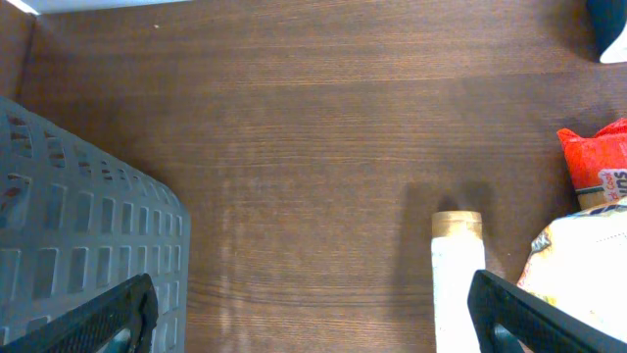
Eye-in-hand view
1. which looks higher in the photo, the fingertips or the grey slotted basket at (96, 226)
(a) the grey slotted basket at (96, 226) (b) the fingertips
a
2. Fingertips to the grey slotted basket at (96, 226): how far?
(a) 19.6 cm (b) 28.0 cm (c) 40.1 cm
a
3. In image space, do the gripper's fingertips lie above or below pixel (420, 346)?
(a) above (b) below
a
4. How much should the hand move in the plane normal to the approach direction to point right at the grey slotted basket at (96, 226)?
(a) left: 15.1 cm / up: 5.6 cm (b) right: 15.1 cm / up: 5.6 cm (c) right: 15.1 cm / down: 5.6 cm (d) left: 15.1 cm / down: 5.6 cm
d
